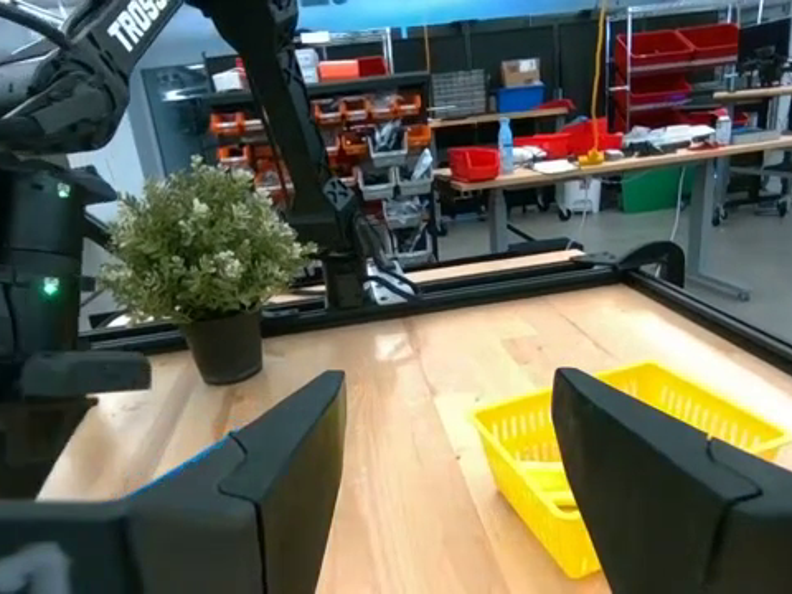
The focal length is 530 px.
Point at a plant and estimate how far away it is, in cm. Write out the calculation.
Position in the image: (208, 253)
Edge pixels: (125, 304), (264, 195)
Apparent size = √((264 − 125)² + (304 − 195)²) = 177 px
True size ≈ 16.3 cm
Distance = focal length × true size / apparent size = 530 × 16.3 / 177 = 48.8 cm
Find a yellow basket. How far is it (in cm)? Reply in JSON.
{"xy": [513, 423], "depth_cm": 36.0}
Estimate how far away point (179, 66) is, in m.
4.466
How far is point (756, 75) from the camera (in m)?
3.649
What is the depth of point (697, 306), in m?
0.581
